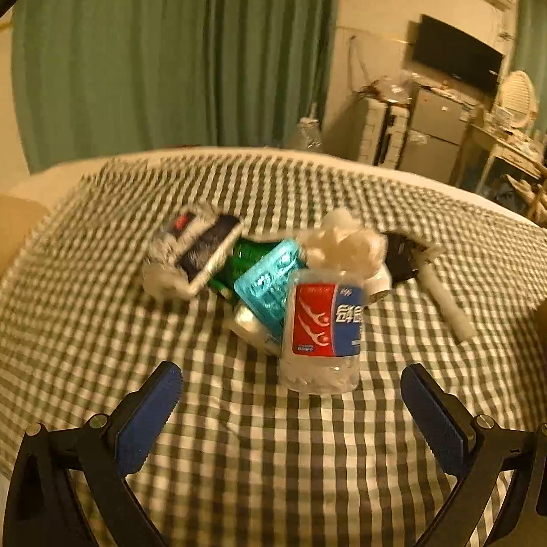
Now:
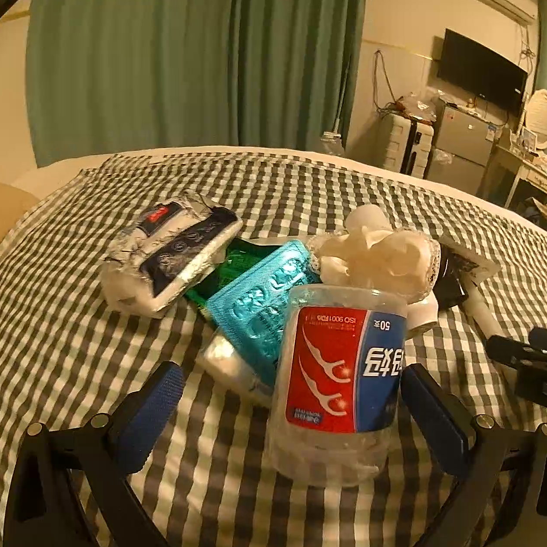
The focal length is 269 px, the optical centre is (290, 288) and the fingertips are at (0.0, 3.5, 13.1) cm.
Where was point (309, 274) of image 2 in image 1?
[299, 262]
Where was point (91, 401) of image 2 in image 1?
[142, 369]
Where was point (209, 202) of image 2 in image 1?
[214, 208]
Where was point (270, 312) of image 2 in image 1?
[275, 288]
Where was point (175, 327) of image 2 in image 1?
[201, 306]
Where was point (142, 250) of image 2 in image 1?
[173, 251]
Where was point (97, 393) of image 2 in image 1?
[147, 362]
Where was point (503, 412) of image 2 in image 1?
[452, 358]
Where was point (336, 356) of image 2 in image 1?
[320, 310]
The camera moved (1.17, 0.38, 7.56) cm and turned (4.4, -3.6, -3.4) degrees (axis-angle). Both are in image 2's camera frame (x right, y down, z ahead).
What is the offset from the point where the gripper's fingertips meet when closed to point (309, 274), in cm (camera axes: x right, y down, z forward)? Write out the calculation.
In image 1: (299, 262)
Lens distortion: too large to triangulate
Estimated depth: about 15.4 cm
Right of the camera = (x - centre x) * depth / focal length = (309 - 290) * 15.4 / 269 = 1.1 cm
Down from the camera = (y - centre y) * depth / focal length = (274 - 288) * 15.4 / 269 = -0.8 cm
Offset = (right, down, depth) - fingertips = (1.1, -0.8, 15.4) - (0.0, 3.5, 13.1) = (1.1, -4.3, 2.3) cm
Would the fingertips close on that exact spot? no
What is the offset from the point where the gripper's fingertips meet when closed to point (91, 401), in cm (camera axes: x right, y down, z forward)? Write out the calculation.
In image 1: (142, 369)
Lens distortion: too large to triangulate
Estimated depth: about 13.2 cm
Right of the camera: about -13.5 cm
Down from the camera: about 7.6 cm
Offset = (right, down, depth) - fingertips = (-13.5, 7.6, 13.2) - (0.0, 3.5, 13.1) = (-13.5, 4.1, 0.1) cm
Would the fingertips close on that exact spot? no
